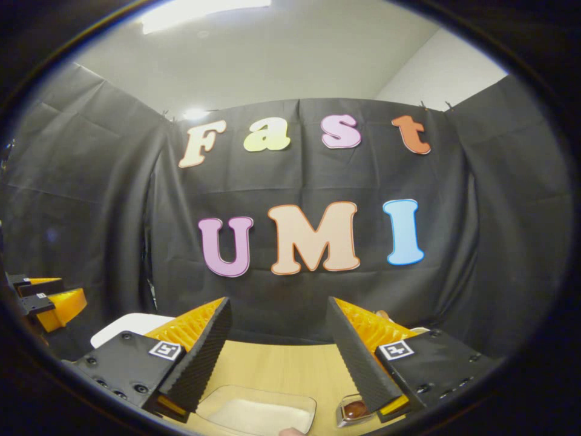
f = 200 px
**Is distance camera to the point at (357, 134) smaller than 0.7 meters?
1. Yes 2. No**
2

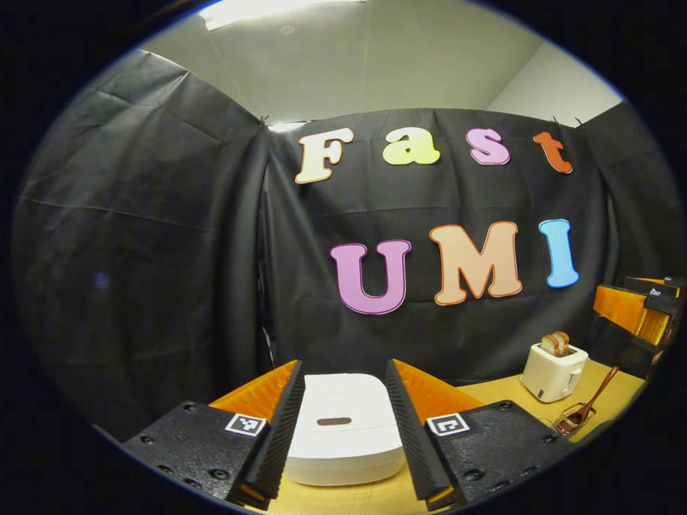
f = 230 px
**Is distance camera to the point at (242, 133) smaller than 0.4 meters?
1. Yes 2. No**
2

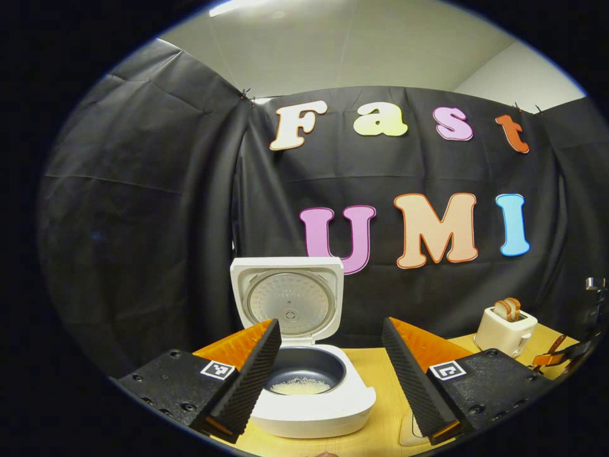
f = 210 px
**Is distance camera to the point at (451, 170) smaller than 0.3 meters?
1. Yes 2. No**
2

